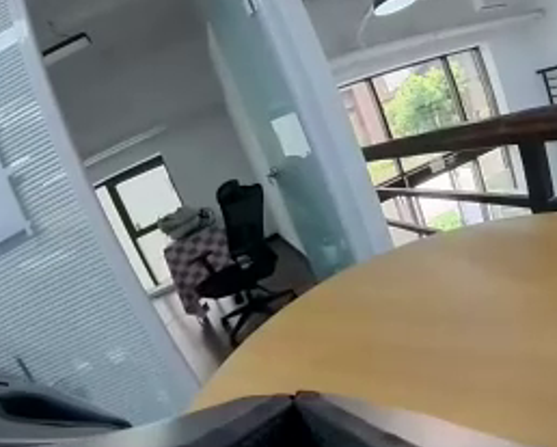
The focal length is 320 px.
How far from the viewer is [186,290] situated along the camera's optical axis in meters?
3.060

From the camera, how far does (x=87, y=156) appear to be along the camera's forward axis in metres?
3.592

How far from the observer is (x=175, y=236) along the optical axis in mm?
3224

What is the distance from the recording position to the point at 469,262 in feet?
2.019

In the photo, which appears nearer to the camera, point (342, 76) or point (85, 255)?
point (85, 255)

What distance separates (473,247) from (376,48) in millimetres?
4575

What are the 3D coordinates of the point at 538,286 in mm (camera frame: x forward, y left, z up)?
(440, -429, -103)

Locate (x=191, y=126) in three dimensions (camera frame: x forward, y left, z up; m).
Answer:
(3.926, 1.096, 1.211)

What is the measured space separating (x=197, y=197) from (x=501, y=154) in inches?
219.33

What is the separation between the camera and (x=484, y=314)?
45.3 cm

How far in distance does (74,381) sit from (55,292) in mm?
404

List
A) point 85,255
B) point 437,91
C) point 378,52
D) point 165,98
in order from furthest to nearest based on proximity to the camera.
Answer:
point 437,91 → point 378,52 → point 165,98 → point 85,255

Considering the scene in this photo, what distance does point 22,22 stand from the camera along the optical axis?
996 mm

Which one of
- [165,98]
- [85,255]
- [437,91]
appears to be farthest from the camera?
[437,91]

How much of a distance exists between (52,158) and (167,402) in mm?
1129

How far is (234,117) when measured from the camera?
3811 mm

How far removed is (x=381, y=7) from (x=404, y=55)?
183.5cm

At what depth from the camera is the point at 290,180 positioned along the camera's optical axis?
1.845m

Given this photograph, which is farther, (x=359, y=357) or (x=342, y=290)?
(x=342, y=290)

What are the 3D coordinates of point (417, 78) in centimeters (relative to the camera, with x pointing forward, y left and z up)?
(511.7, -240.5, 254.7)

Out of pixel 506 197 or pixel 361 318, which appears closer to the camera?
pixel 361 318

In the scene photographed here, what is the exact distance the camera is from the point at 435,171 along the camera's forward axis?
16.935ft

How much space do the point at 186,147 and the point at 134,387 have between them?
3.188m
